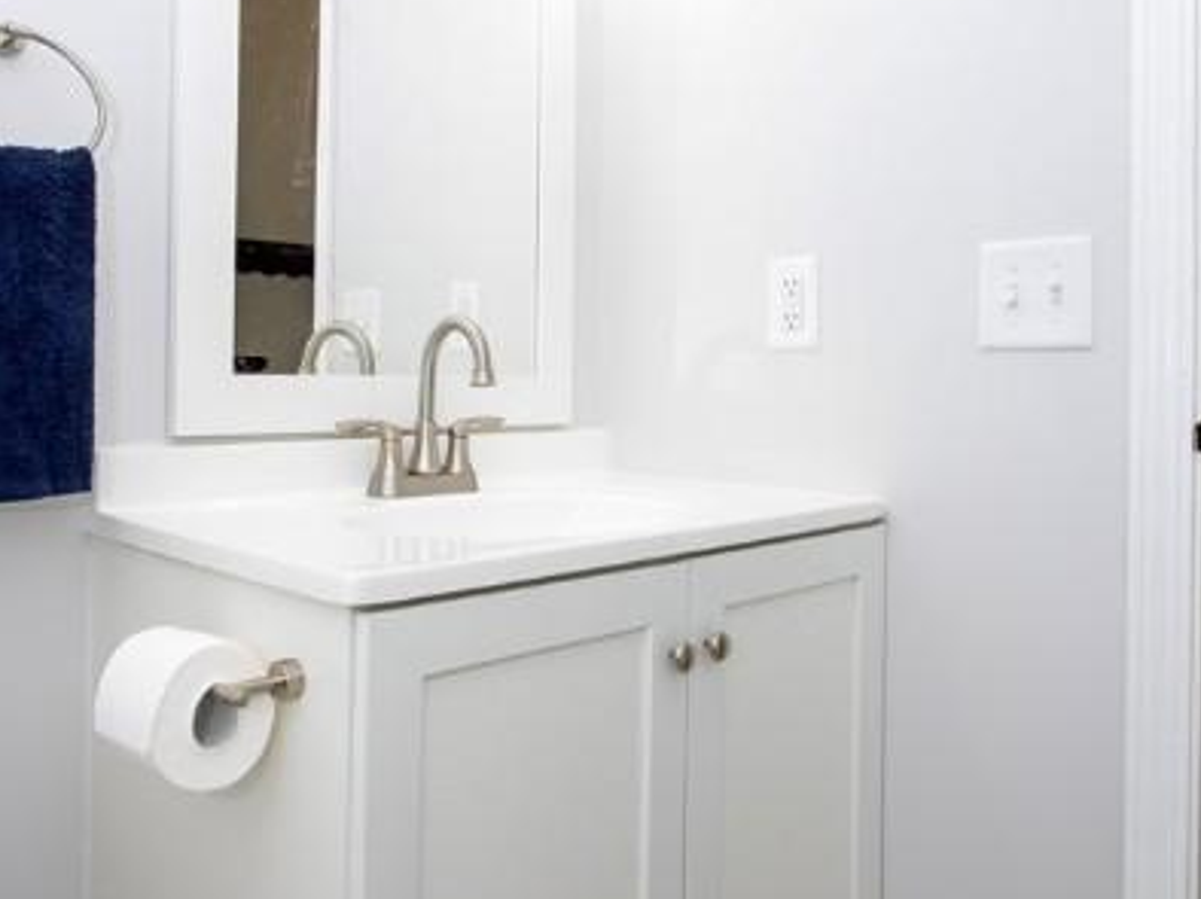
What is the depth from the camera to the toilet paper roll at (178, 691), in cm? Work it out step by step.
Edge pixels: (92, 711), (276, 711)
Real size parallel to the image plane ≈ 14.3 cm
Size in pixels = 276 - 92 = 184 px
Focal length ≈ 1120 px
Distance from the camera = focal length * real size / size in pixels = 1120 * 14.3 / 184 = 87.0 cm
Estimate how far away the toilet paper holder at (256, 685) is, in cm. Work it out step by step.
Edge pixels: (208, 692), (306, 684)
Real size parallel to the image plane ≈ 7.8 cm
Size in pixels = sqrt((306 - 208)^2 + (692 - 684)^2) = 98 px
Distance from the camera = focal length * real size / size in pixels = 1120 * 7.8 / 98 = 89.1 cm
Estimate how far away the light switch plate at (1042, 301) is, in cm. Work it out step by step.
Edge pixels: (1035, 238), (1035, 353)
Real size parallel to the image plane ≈ 13.2 cm
Size in pixels = 353 - 238 = 115 px
Distance from the camera = focal length * real size / size in pixels = 1120 * 13.2 / 115 = 128.6 cm
